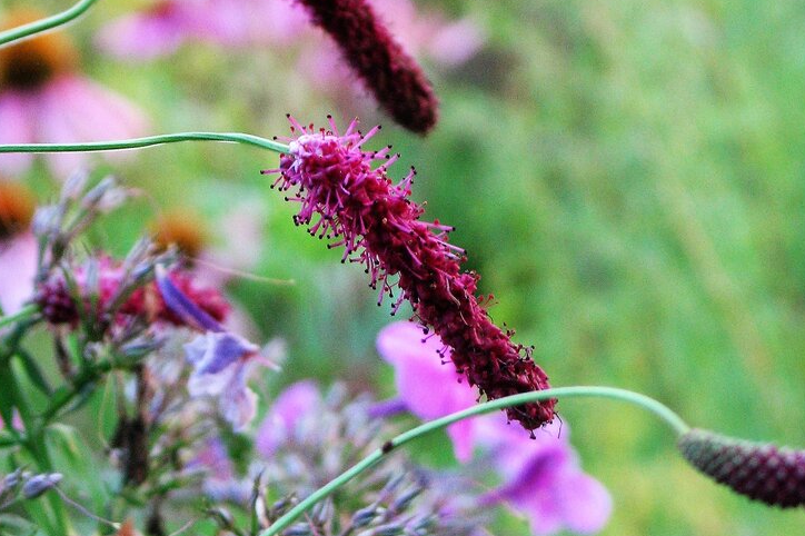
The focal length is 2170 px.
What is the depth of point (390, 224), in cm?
38.5
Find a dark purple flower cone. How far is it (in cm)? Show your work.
Pixel: (407, 257)
Edge pixels: (292, 121), (549, 420)
Apparent size = sqrt((549 - 292)**2 + (420 - 121)**2) = 394 px
Physical size ~ 7.0 cm
Depth = focal length * physical size / apparent size = 2170 * 7.0 / 394 = 38.6 cm
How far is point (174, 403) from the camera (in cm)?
46.9
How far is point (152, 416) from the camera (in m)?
0.462
